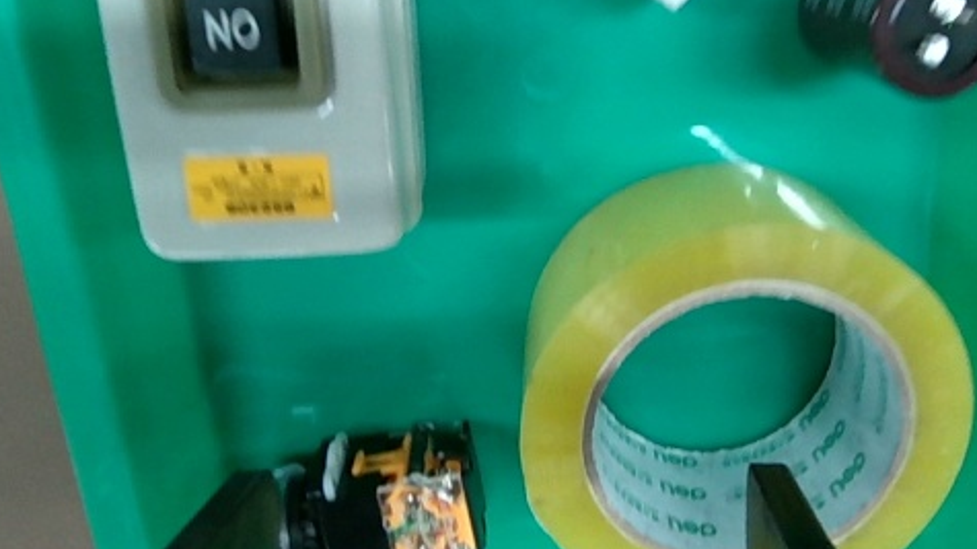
When the black cap located at 920,25 is pulled away from the tape, which side of the black cap located at 920,25 goes first, left or right?
Answer:
right
If you trim the photo inward from its right edge, which gets cut off first, the tape or the black cap located at 920,25?
Answer:
the black cap
If the image were displayed upside down on a monitor, which of the tape or the black cap located at 920,25 would a viewer see further up the screen?
Answer:
the tape
